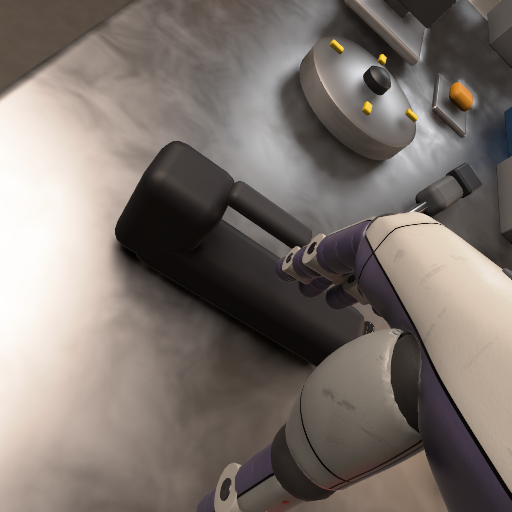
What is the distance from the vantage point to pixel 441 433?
0.075 m

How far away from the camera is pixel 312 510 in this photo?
291 mm

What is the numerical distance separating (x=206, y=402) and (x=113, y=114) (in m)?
0.240

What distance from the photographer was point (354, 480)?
4.14 inches

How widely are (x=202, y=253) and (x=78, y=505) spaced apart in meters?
0.158

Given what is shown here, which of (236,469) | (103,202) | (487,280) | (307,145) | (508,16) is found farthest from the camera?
(508,16)

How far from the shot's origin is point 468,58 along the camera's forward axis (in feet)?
3.047

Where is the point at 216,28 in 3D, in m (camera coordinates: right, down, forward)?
(-0.045, -0.257, 0.468)

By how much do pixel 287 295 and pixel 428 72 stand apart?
0.661 m

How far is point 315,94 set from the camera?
1.594 ft

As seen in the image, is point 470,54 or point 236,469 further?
point 470,54

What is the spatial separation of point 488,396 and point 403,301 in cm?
3.4

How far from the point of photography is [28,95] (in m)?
0.307

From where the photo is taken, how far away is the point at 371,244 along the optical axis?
0.422 feet

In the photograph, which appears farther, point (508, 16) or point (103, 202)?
point (508, 16)

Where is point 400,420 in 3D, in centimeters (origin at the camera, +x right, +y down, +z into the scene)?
(3.1, 3.6, 9.0)

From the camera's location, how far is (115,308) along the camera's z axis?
0.276 m

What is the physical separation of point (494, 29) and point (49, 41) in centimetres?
136.9

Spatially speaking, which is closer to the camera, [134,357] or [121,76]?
[134,357]

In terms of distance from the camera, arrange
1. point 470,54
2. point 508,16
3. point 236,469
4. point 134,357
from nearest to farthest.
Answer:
point 236,469, point 134,357, point 470,54, point 508,16

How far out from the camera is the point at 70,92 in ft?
1.076

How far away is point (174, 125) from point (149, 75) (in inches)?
2.20

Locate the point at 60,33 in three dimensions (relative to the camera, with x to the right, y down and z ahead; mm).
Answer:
(-679, -773, 1437)
